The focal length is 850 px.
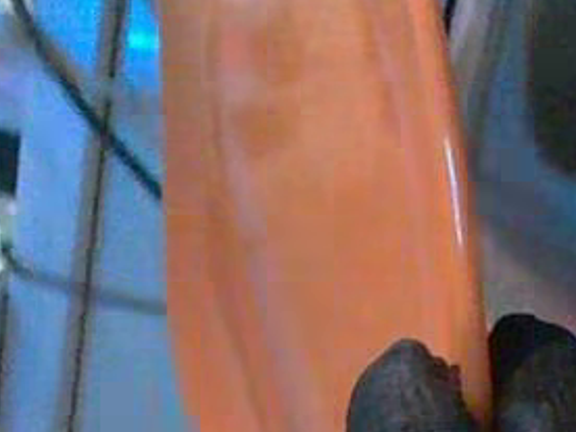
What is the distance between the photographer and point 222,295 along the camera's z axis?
0.807 ft

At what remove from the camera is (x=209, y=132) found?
237 millimetres

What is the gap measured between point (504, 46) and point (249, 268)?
0.802 feet

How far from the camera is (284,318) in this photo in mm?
213

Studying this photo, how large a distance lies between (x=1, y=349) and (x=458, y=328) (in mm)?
467

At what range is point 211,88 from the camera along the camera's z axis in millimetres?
230

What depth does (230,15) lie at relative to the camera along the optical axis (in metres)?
0.21

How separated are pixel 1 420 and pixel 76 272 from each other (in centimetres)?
10.5

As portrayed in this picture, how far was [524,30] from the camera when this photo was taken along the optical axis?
39.7 cm

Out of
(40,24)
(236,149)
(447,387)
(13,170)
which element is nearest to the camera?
(447,387)

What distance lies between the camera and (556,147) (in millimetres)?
345

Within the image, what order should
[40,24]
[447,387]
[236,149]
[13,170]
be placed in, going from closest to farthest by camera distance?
[447,387] → [236,149] → [40,24] → [13,170]

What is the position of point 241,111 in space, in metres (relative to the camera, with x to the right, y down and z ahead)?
(-0.011, -0.025, 0.219)

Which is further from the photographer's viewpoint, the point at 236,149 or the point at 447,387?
the point at 236,149

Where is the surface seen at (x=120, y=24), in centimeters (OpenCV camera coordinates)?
(-8.8, -10.0, 48.1)

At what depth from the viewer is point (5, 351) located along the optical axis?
0.51m

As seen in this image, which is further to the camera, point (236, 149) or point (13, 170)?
point (13, 170)

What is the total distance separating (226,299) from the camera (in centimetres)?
24.4

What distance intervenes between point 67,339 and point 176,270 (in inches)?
10.70

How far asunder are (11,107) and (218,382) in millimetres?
355

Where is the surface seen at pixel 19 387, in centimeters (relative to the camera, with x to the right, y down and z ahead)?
(-15.8, 10.3, 51.8)
